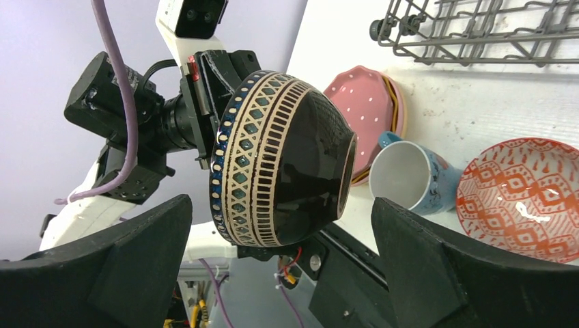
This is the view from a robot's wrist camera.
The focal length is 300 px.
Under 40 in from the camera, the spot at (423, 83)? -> Yes.
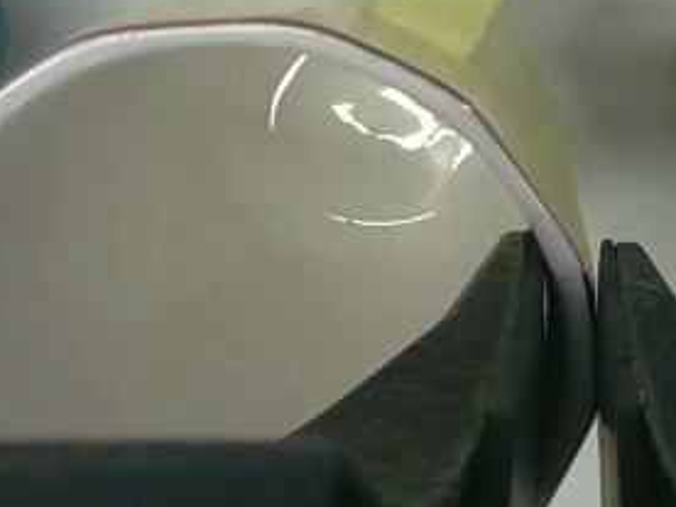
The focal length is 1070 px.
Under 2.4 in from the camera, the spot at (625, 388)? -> No.
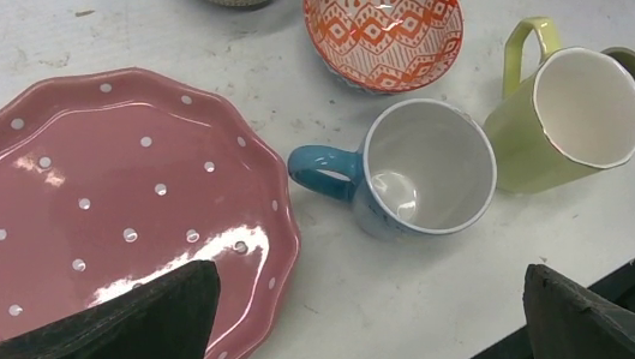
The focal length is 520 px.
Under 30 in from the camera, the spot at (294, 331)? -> Yes.
